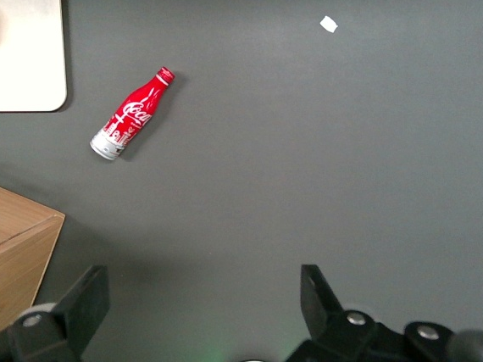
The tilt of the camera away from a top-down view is 11°.
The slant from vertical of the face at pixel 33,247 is 1°.
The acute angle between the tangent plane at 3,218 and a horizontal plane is 89°.
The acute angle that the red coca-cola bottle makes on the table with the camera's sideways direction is 48°.
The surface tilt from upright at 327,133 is 90°.
